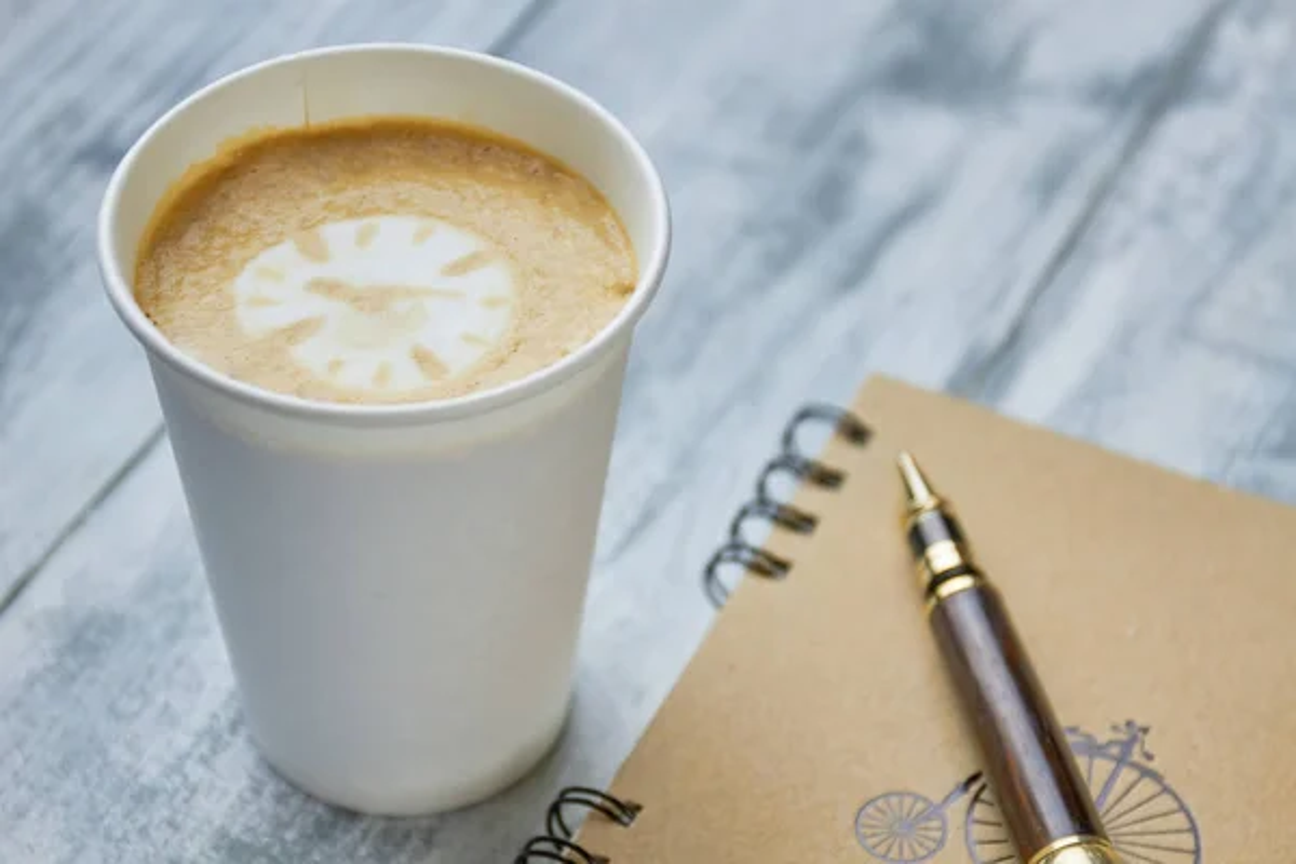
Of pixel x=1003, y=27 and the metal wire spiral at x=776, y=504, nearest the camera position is the metal wire spiral at x=776, y=504.
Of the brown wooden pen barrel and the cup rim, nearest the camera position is the cup rim.
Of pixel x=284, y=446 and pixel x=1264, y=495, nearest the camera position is pixel x=284, y=446.
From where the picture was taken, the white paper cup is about 428 millimetres away.
